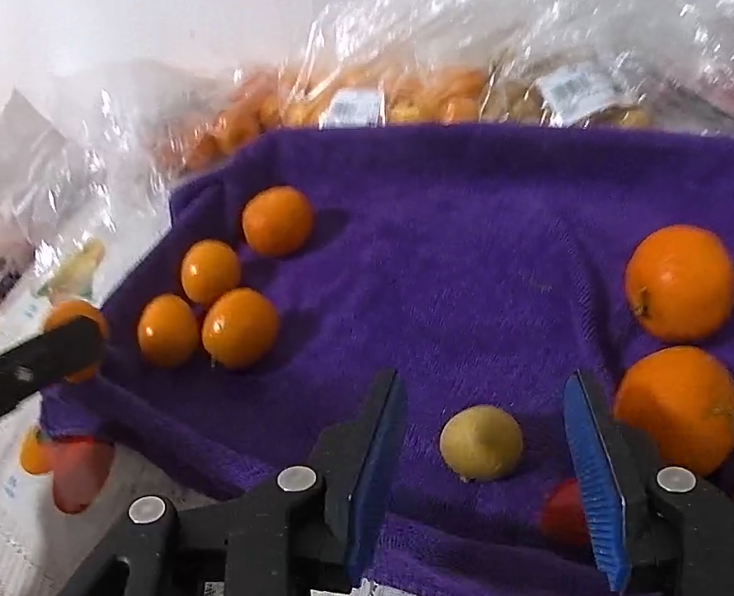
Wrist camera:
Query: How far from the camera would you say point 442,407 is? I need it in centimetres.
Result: 18.2 cm
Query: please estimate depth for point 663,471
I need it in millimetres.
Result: 72 mm
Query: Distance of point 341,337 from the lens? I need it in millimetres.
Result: 222 mm
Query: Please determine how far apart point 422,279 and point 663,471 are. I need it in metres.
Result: 0.166 m
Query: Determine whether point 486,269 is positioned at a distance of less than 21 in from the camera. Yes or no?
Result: yes
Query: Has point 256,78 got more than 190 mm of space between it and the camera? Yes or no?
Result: yes
